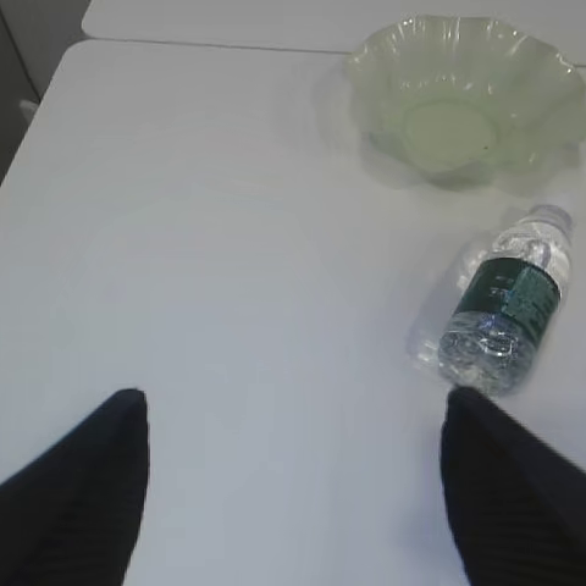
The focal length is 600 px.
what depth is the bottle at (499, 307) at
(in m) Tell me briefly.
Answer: Close to 0.396 metres.
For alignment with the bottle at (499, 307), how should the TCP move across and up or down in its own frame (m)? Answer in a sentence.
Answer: It's 0.138 metres to the right and 0.090 metres down.
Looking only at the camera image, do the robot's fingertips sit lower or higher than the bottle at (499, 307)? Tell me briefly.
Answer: In the camera image, the robot's fingertips appear lower than the bottle at (499, 307).
